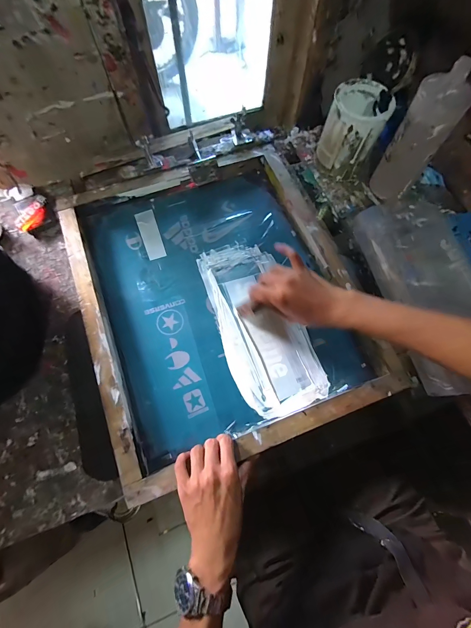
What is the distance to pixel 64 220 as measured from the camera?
531 mm

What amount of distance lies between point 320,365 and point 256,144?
46.9cm

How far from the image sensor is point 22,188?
0.562 metres

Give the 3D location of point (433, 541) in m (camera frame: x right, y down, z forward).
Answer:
(0.277, 0.317, 0.406)

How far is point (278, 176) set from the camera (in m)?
0.584

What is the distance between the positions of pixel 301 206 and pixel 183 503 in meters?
0.518

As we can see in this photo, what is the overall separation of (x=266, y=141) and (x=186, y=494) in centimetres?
64.7

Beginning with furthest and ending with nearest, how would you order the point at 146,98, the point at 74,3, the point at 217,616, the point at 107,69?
1. the point at 146,98
2. the point at 107,69
3. the point at 74,3
4. the point at 217,616

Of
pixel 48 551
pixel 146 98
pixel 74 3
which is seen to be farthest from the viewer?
pixel 48 551

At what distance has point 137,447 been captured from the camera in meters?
0.423

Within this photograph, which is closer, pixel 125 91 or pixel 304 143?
pixel 125 91

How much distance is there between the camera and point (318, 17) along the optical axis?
60.2 centimetres

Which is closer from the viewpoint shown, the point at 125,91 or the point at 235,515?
the point at 235,515

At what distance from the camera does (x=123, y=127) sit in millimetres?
636

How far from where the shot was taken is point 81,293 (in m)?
0.487

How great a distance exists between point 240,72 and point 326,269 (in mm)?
1844

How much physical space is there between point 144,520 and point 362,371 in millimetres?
839

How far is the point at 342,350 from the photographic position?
49.7 centimetres

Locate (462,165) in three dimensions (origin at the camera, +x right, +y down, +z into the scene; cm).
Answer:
(43.7, -28.5, 55.8)

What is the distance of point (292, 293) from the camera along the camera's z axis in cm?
40.7

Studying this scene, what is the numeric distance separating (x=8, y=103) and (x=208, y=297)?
0.496 metres

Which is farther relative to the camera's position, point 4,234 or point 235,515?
point 4,234

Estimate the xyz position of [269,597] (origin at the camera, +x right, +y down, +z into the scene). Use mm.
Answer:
(48, 399, 410)
